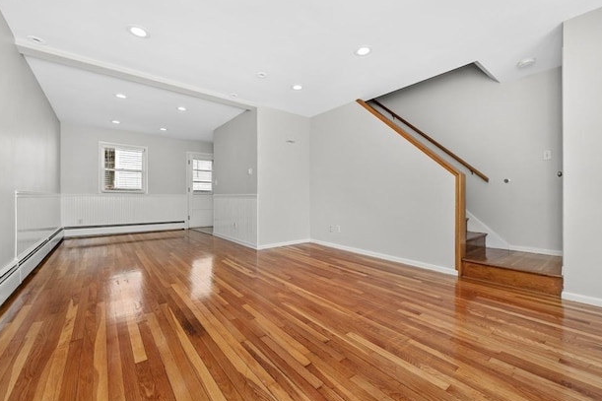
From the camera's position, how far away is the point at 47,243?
13.4 ft

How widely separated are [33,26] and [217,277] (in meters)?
3.02

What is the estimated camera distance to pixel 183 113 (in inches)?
195

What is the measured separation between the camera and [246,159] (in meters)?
4.80

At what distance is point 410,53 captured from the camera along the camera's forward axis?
9.33 ft

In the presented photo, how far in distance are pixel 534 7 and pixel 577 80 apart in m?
0.78

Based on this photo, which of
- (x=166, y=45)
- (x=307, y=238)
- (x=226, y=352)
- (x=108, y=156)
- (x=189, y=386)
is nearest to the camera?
(x=189, y=386)

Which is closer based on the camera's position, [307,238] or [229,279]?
[229,279]

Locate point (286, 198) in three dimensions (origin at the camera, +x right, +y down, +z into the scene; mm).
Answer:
(-278, -41, 4844)

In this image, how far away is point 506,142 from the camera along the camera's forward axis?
3554mm

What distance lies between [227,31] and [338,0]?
109cm

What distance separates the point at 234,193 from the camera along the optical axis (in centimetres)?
524

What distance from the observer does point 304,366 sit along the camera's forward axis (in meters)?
1.41

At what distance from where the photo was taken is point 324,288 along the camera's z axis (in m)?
2.62

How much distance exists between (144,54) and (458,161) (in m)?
4.41

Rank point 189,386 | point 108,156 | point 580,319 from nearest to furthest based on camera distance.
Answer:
point 189,386 < point 580,319 < point 108,156

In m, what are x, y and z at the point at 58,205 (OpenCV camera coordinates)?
(-5.21, 0.10, 5.47)

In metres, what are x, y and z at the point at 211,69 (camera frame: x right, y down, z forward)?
(-1.14, -1.66, 3.21)

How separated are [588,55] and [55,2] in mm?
4604

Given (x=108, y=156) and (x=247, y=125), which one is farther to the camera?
(x=108, y=156)

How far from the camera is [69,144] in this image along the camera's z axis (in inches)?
231

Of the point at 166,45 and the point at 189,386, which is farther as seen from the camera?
the point at 166,45

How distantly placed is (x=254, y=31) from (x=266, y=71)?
82cm
